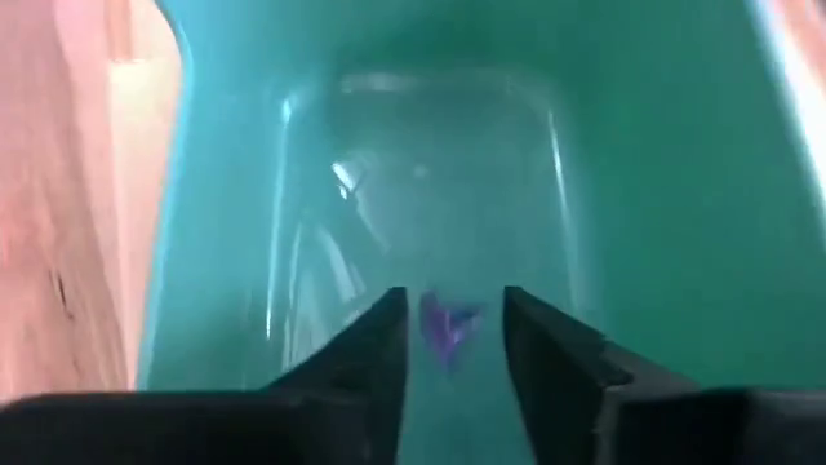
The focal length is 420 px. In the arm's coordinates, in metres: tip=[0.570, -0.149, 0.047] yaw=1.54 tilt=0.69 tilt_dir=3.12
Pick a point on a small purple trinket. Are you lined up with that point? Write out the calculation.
Small purple trinket: pixel (447, 328)
Where the gripper would land if lowered straight down: (452, 321)
Gap right in the picture ≈ -0.002 m
Gap up in the picture ≈ -0.002 m
Picture right, in the arm's axes = (cos(yaw), sin(yaw)) = (cos(1.54), sin(1.54)) = (0.031, 1.000)
Picture up, in the arm's axes = (-sin(yaw), cos(yaw)) = (-1.000, 0.031)
Move = gap right * picture right + gap up * picture up = -0.002 * (0.031, 1.000) + (-0.002) * (-1.000, 0.031) = (0.002, -0.002) m
Target = tip + move = (0.570, -0.149) + (0.002, -0.002) = (0.572, -0.151) m
Distance to move = sqrt(0.002^2 + (-0.002)^2) = 0.003 m
Lined up (within 0.02 m)? 0.003 < 0.02, so yes
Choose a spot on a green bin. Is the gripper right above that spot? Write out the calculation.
Green bin: pixel (645, 154)
Where the gripper would land if lowered straight down: (452, 321)
Gap right in the picture ≈ 0.061 m
Gap up in the picture ≈ 0.048 m
Picture right, in the arm's axes = (cos(yaw), sin(yaw)) = (cos(1.54), sin(1.54)) = (0.031, 1.000)
Picture up, in the arm's axes = (-sin(yaw), cos(yaw)) = (-1.000, 0.031)
Move = gap right * picture right + gap up * picture up = 0.061 * (0.031, 1.000) + 0.048 * (-1.000, 0.031) = (-0.046, 0.062) m
Target = tip + move = (0.570, -0.149) + (-0.046, 0.062) = (0.524, -0.087) m
Distance to move = sqrt((-0.046)^2 + 0.062^2) = 0.077 m
Lined up (within 0.02 m)? 0.077 >= 0.02, so no
